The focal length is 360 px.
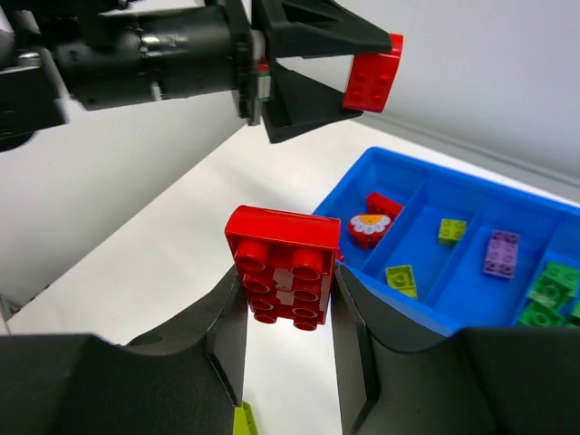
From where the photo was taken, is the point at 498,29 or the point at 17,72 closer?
the point at 17,72

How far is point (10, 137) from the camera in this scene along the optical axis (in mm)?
206

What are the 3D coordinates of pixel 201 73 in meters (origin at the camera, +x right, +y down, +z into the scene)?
(-0.062, -0.097, 0.233)

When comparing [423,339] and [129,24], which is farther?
[129,24]

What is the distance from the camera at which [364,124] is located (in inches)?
27.26

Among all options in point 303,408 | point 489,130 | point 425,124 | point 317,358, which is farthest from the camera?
point 425,124

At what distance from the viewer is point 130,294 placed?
57.9cm

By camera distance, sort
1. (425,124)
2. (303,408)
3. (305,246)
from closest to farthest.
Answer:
(305,246) → (303,408) → (425,124)

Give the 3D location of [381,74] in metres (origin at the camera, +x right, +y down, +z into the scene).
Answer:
(0.057, -0.098, 0.236)

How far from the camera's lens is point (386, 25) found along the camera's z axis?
22.91 inches

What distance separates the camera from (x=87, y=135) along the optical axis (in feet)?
2.190

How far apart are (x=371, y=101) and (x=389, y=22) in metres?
0.417

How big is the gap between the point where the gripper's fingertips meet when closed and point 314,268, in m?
0.051

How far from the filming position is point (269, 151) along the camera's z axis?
0.711 meters

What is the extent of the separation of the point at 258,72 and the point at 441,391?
0.213m

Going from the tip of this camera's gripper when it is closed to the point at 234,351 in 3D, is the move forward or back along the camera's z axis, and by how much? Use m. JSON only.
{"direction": "back", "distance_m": 0.046}

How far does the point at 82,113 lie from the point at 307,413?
0.626 meters

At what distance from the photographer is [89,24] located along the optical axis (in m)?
0.204

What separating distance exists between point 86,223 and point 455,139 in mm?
745

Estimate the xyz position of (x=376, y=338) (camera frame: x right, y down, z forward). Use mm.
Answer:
(17, 24, 73)

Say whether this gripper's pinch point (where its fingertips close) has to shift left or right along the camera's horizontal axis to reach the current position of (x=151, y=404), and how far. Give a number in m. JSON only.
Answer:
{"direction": "left", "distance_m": 0.018}

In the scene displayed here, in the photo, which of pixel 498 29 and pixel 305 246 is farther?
pixel 498 29

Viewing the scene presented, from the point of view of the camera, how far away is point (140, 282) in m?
0.589

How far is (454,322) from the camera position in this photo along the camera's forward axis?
34.5 cm

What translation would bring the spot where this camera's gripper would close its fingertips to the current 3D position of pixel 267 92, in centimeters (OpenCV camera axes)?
(-1.6, -10.7, 8.7)

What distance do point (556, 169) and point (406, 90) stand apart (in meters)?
0.275

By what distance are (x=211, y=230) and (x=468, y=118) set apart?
0.475 meters
